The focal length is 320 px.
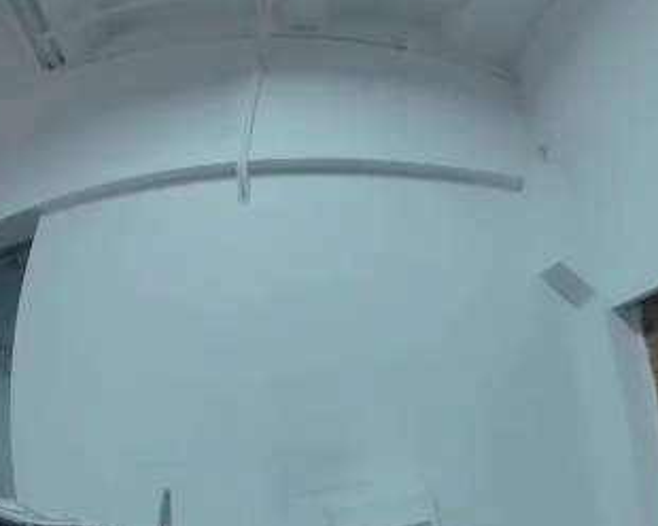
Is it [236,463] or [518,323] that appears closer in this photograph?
[236,463]

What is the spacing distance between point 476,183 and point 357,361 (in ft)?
3.259

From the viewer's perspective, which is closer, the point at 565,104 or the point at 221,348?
the point at 221,348

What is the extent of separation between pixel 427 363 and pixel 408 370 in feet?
0.237

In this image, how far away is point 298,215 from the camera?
1315 mm

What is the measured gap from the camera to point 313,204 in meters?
1.341

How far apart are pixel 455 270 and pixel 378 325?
38.3cm

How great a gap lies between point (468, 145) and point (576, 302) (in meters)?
0.889

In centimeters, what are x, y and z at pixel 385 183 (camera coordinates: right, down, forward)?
(22.2, -33.9, 140.0)

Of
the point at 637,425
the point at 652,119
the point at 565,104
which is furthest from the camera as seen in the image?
the point at 565,104

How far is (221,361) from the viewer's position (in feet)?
3.432

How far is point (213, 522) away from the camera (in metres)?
0.799

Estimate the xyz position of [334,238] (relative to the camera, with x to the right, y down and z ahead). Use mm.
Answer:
(18, -90, 1261)

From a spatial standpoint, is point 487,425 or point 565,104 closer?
point 487,425

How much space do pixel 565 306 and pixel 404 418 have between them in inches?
34.11

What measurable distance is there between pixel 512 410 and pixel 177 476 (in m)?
1.154

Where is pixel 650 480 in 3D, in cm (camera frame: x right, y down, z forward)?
(113.8, 72.4, 57.7)

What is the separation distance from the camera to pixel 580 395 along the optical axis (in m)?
0.916

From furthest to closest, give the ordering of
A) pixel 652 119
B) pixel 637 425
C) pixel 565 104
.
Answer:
pixel 565 104 > pixel 652 119 > pixel 637 425

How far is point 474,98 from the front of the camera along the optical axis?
1682mm

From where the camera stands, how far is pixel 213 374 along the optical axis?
102.7 cm

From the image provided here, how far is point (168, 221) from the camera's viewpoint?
1.328m

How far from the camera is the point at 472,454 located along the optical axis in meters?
0.841
